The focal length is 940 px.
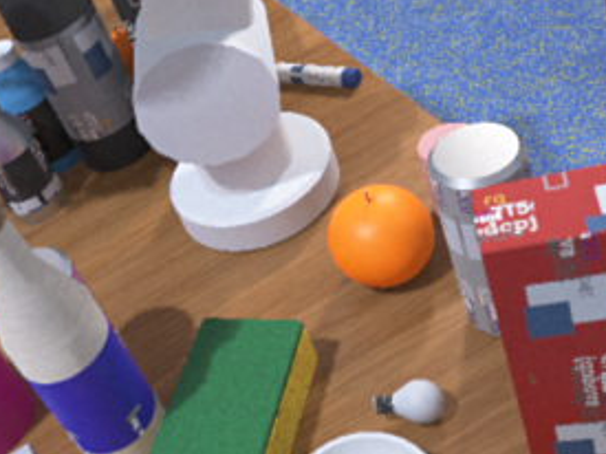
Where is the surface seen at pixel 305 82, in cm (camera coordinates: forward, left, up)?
(86.5, -0.1, 13.0)

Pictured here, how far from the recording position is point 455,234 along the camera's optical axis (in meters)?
0.559

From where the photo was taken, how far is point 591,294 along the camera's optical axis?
17.55 inches

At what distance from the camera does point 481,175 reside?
1.719ft

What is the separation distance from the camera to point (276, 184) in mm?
727

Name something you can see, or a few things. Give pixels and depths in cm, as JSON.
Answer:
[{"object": "bulb", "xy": [413, 402], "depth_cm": 56.8}, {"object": "sponge", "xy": [236, 408], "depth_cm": 57.8}, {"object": "bottle", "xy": [60, 342], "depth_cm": 51.3}]

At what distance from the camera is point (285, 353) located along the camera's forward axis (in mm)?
599

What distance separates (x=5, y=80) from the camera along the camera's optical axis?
2.709ft

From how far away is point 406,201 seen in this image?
25.16 inches

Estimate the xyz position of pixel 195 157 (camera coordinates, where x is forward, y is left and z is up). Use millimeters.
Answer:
(678, 77, 50)

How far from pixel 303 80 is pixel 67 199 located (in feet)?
0.792

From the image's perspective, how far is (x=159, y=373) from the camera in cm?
66.9
